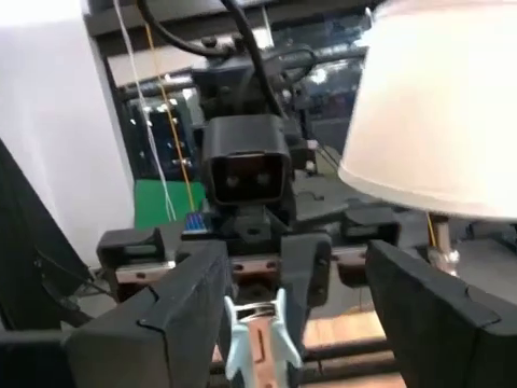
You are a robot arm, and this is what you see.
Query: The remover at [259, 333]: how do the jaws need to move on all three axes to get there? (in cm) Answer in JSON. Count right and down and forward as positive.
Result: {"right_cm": -1.5, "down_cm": 5.1, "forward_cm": 2.1}
